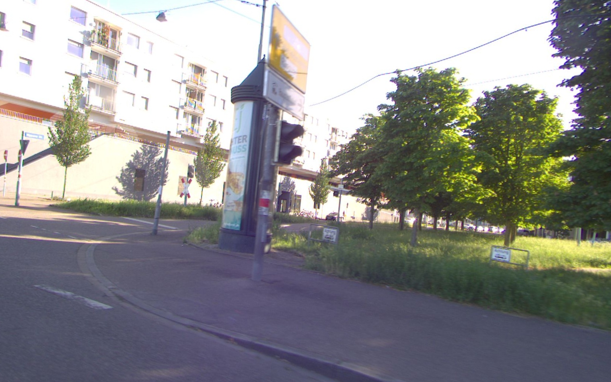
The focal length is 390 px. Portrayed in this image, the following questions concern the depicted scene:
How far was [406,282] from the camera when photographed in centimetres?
806

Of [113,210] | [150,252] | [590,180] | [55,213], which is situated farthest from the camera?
[113,210]

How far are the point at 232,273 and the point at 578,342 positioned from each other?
5859 millimetres

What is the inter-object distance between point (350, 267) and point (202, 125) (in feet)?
138

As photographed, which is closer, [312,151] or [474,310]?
[474,310]

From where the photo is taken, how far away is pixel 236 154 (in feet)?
35.3

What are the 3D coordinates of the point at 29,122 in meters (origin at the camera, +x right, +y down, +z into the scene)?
(-25.63, -6.12, 35.18)

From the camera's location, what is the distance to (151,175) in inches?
1515

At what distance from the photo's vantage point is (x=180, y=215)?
76.1 feet

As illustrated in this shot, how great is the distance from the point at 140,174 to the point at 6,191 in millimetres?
11768

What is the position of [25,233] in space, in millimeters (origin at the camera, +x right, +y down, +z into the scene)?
(-7722, 1131, 10293)

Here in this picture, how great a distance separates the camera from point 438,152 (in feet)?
54.5

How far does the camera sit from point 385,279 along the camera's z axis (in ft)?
26.6

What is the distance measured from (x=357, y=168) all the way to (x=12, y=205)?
68.1 ft

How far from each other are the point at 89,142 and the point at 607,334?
30.6 meters

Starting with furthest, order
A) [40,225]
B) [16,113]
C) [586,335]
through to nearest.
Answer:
1. [16,113]
2. [40,225]
3. [586,335]

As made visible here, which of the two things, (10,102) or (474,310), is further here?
(10,102)

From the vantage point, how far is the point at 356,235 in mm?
20482

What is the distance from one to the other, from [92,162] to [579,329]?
35.1 meters

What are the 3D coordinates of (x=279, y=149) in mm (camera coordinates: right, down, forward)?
(-475, -728, 7149)

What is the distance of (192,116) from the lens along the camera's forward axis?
1865 inches

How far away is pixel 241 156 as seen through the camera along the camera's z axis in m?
10.7

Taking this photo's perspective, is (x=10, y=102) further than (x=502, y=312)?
Yes
